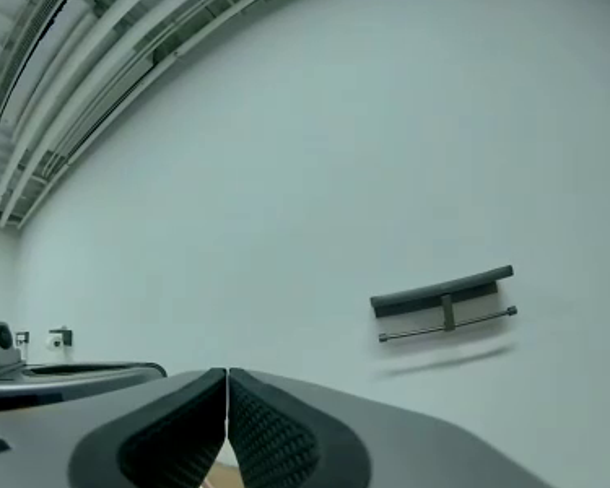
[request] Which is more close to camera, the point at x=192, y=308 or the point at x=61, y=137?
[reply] The point at x=192, y=308
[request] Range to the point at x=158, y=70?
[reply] Approx. 1.092 m
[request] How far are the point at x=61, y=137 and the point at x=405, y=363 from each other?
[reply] Approx. 2.516 m
